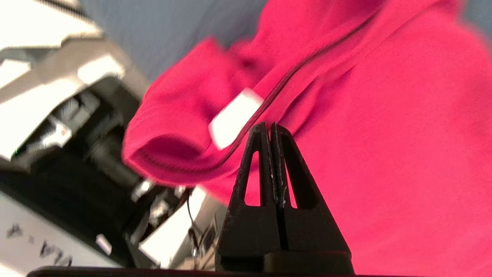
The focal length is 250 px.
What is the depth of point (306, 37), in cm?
13.2
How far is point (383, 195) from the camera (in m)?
0.17
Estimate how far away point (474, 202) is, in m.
0.17
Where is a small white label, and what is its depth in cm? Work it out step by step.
Position in the image: (234, 119)
Edges: (213, 142), (253, 91)
Size in the image = √((253 - 213)² + (142 - 91)²) = 65 px
Physical size ≈ 3.6 cm
Depth = focal length · physical size / size in the image = 250 · 3.6 / 65 = 13.8 cm
